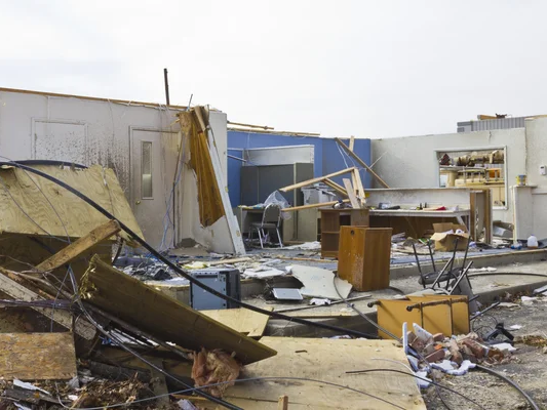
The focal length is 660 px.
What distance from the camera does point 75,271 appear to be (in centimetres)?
590

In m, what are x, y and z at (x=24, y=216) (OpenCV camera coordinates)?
(-2.01, 0.09, 5.32)

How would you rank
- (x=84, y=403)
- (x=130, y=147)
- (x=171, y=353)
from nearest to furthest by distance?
(x=84, y=403)
(x=171, y=353)
(x=130, y=147)

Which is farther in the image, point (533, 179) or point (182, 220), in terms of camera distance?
point (533, 179)

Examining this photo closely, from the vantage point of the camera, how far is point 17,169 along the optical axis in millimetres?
5541

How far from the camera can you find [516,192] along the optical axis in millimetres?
16161

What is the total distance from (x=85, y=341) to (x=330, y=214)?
9.20 metres

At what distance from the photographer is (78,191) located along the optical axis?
17.4 feet

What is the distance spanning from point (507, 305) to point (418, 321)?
317cm

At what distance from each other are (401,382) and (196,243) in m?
8.95

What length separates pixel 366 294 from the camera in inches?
365

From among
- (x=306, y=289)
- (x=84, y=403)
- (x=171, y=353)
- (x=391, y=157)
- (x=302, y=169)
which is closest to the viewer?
(x=84, y=403)

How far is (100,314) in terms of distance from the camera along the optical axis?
4866 millimetres

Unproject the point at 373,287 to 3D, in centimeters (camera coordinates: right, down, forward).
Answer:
(145, 120, 963)

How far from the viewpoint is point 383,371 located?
5524mm

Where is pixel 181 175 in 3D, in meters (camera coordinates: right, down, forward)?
(-1.93, -0.61, 13.81)

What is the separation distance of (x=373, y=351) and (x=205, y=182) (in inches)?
304

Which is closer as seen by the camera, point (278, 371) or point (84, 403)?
point (84, 403)

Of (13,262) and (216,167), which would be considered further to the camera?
(216,167)

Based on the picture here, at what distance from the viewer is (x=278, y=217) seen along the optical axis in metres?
15.3

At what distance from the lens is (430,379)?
5.95 meters

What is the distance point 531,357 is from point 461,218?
8.62m

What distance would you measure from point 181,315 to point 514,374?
137 inches
